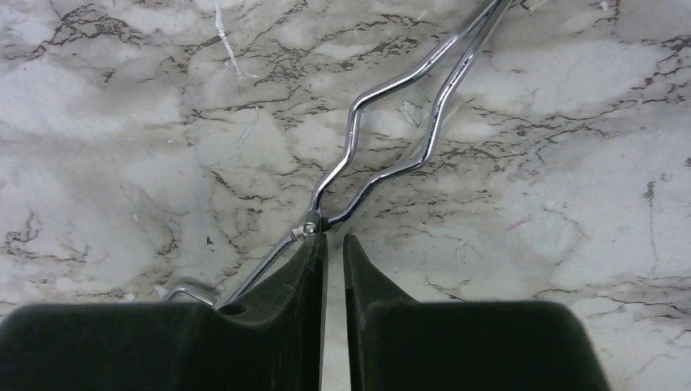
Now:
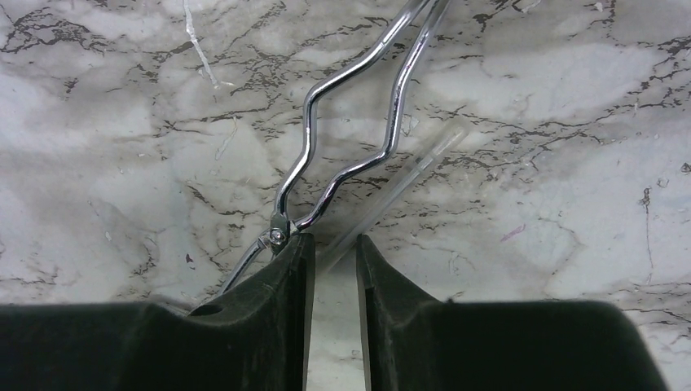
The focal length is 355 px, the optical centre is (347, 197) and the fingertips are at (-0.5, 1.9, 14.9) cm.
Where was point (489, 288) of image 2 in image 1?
[495, 277]
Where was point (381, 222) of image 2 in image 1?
[392, 210]
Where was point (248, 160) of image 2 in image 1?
[267, 148]
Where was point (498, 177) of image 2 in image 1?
[504, 168]
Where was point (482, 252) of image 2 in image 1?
[489, 241]
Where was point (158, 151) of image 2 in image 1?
[185, 138]
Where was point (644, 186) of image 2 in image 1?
[648, 180]
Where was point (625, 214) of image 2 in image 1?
[629, 207]
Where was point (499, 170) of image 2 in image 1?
[505, 161]
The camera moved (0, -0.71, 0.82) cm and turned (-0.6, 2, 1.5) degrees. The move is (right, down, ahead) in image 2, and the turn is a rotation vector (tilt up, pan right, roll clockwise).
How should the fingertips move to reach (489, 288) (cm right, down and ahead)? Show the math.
Same point in image 1: (495, 277)
Lens distortion: small
Without the rotation = (495, 277) rotated by (0.6, -2, -1.5) degrees = (482, 268)
Shift in y = 268 - 288 = -20 px
Pixels from centre = 268 - 197 = 71 px
Depth = (focal length * move down - pixels from centre * move ahead) / shift = (355 * (-0.71) - 71 * 0.82) / (-20) = (-252.05 - 58.22) / (-20) = -310.27 / (-20) = 15.5 cm
Right of the camera = (x - centre x) * depth / focal length = (489 - 347) * 15.5 / 355 = 6.2 cm
Down from the camera = (y - centre y) * depth / focal length = (288 - 197) * 15.5 / 355 = 4.0 cm
From the fingertips = (right, down, depth) - fingertips = (6.2, 4.0, 15.5) - (-0.5, 1.9, 14.9) = (6.7, 2.1, 0.6) cm
Between the fingers? no
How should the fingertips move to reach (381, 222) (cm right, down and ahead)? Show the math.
Same point in image 1: (392, 210)
Lens distortion: small
Without the rotation = (392, 210) rotated by (0.6, -2, -1.5) degrees = (380, 205)
Shift in y = 205 - 222 = -17 px
Pixels from centre = 205 - 197 = 8 px
Depth = (focal length * move down - pixels from centre * move ahead) / shift = (355 * (-0.71) - 8 * 0.82) / (-17) = (-252.05 - 6.56) / (-17) = -258.61 / (-17) = 15.2 cm
Right of the camera = (x - centre x) * depth / focal length = (381 - 347) * 15.2 / 355 = 1.5 cm
Down from the camera = (y - centre y) * depth / focal length = (222 - 197) * 15.2 / 355 = 1.1 cm
From the fingertips = (right, down, depth) - fingertips = (1.5, 1.1, 15.2) - (-0.5, 1.9, 14.9) = (2.0, -0.8, 0.3) cm
Between the fingers? maybe
